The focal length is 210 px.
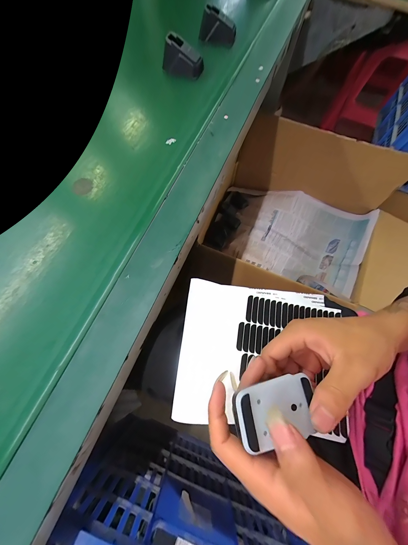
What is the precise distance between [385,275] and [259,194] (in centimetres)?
59.8

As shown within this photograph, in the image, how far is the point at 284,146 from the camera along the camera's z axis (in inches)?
26.20

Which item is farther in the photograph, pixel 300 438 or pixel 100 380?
pixel 100 380

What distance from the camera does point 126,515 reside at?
1.004 feet

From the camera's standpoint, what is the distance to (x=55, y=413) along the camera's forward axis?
19.9cm

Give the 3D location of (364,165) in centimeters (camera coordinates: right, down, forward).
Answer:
(46.8, -31.0, 60.0)

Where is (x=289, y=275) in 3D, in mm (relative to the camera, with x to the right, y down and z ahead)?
(288, 9, 698)

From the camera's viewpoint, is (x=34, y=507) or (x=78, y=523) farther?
(x=78, y=523)

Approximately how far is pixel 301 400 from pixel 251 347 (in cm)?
11.4

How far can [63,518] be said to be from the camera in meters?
0.245

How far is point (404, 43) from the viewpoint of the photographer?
87.6cm

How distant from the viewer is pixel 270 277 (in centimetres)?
59.5

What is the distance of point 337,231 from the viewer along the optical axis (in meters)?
0.720

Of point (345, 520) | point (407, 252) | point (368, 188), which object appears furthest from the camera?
point (407, 252)

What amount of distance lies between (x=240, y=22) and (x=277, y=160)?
0.374 meters

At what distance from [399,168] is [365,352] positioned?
26.17 inches

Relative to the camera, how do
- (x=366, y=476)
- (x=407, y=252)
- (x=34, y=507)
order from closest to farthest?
(x=34, y=507)
(x=366, y=476)
(x=407, y=252)

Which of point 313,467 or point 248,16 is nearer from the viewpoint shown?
point 313,467

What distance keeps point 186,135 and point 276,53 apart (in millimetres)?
273

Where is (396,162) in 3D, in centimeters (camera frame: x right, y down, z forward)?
(51.7, -29.6, 55.5)

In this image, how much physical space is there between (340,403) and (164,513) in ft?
1.224

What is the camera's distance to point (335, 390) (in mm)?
161

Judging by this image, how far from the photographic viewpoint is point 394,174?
1.934 feet
